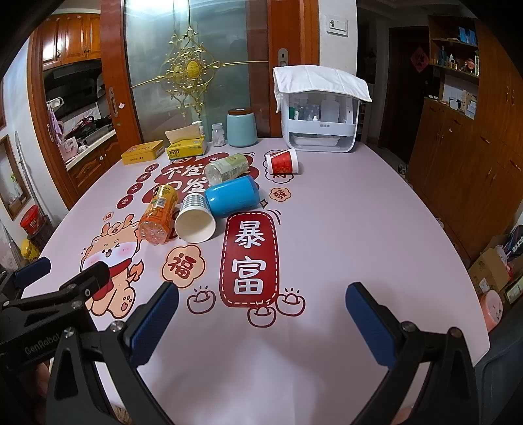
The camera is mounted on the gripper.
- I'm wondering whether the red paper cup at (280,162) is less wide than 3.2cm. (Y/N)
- N
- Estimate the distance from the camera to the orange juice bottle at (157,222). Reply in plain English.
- Roughly 32.3cm from the viewpoint.
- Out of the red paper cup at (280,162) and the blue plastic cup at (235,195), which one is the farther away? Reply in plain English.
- The red paper cup is the farther one.
